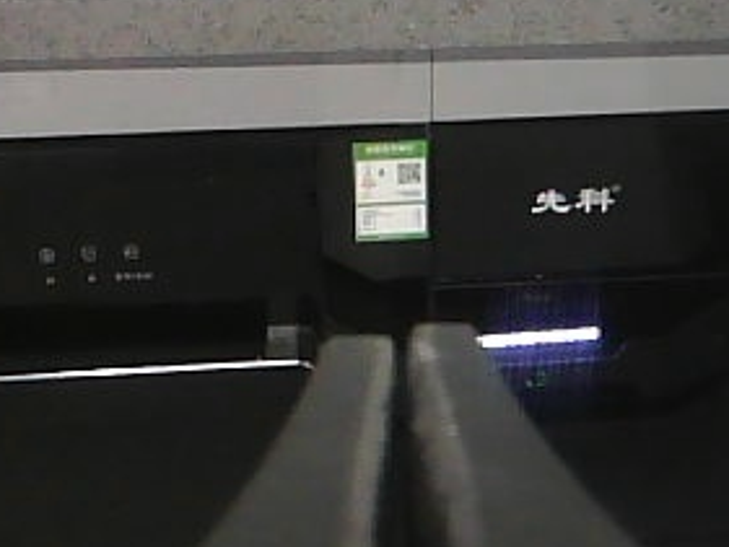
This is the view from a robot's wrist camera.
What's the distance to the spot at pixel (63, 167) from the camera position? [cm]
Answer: 72.3 centimeters
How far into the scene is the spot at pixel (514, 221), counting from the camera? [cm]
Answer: 75.4 centimeters
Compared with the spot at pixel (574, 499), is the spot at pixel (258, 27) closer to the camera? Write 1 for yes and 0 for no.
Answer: 0
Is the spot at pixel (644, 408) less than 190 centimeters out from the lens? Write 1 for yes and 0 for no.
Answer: 1
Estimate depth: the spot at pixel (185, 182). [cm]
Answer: 73.0 centimeters
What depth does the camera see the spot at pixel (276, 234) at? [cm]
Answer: 75.1 centimeters
